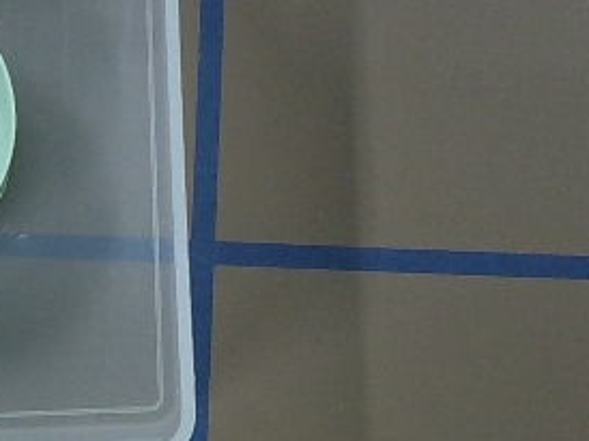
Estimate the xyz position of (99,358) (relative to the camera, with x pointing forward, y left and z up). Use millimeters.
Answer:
(396, 78, -55)

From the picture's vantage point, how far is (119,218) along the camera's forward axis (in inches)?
16.04

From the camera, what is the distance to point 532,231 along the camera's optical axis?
1.372 feet

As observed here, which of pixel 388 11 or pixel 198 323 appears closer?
pixel 198 323

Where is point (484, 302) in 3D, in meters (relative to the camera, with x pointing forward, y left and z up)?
(0.411, -0.078, -0.034)

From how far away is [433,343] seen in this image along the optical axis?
40.7cm

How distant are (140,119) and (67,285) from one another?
0.244ft

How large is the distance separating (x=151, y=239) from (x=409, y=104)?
0.396 feet

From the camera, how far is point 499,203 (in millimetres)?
420

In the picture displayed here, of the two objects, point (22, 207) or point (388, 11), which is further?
point (388, 11)

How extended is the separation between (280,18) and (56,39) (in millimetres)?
93

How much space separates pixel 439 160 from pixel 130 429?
0.17m

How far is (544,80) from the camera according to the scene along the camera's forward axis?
431 mm

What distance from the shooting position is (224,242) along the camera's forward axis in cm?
40.9

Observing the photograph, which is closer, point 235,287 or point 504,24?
point 235,287

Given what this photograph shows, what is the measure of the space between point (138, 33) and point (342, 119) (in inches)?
3.60

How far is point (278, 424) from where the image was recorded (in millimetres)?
396

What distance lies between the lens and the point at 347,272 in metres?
0.41

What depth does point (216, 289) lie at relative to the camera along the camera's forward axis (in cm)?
40.5

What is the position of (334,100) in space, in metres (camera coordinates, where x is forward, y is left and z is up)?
(0.423, -0.016, 0.049)

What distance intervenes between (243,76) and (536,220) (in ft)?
0.44
